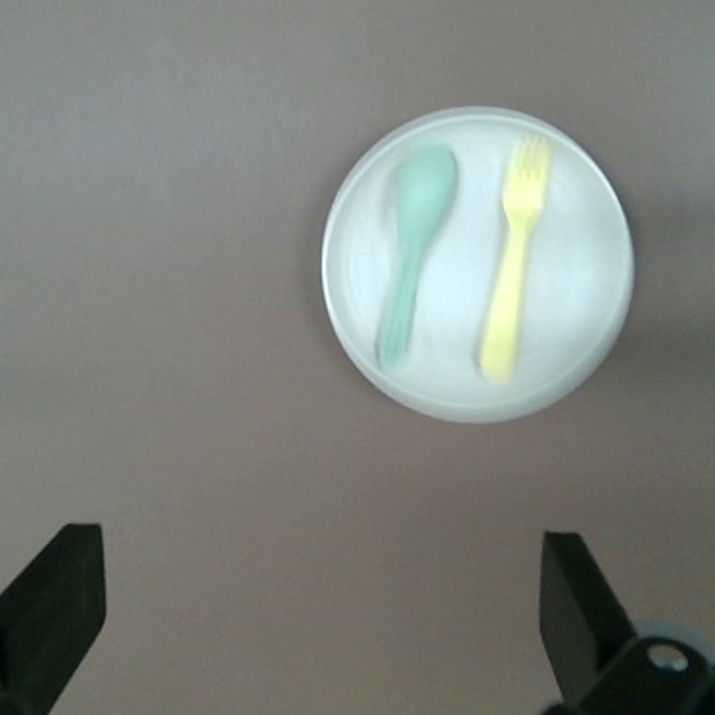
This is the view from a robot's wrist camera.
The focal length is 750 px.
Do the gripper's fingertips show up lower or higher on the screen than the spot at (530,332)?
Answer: The gripper's fingertips are lower in the frame.
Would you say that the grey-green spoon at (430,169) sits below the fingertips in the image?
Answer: No.
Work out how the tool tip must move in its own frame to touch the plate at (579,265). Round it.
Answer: 0.15 m right, 0.05 m up and 0.34 m forward in the hand's frame.
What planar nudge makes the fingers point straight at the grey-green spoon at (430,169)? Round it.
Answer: It needs 0.05 m right and 0.11 m up.
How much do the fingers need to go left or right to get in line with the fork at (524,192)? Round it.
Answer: Probably 0.11 m right.
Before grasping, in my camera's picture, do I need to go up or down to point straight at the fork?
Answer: Up, in the image.
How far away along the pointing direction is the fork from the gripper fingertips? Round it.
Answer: It's 0.33 m.
